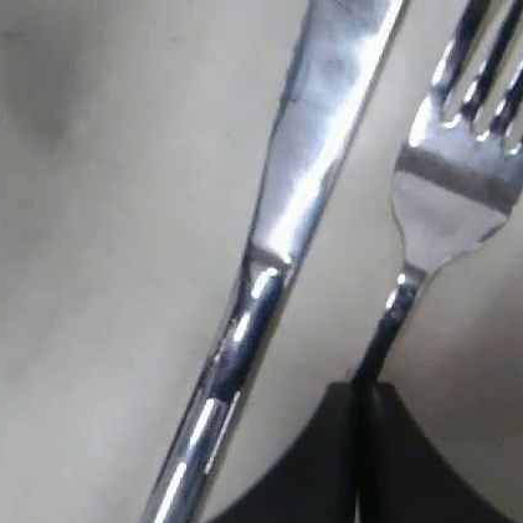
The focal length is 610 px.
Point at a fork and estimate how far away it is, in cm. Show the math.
Pixel: (460, 177)
Edges: (399, 153), (513, 207)
Size in the image = sqrt((513 - 399)^2 + (207 - 153)^2) = 126 px
Real size: about 2.5 cm
Distance = focal length * real size / size in the image = 610 * 2.5 / 126 = 12.1 cm
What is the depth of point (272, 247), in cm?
12.9
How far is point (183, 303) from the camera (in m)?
0.13
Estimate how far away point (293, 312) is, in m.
0.13
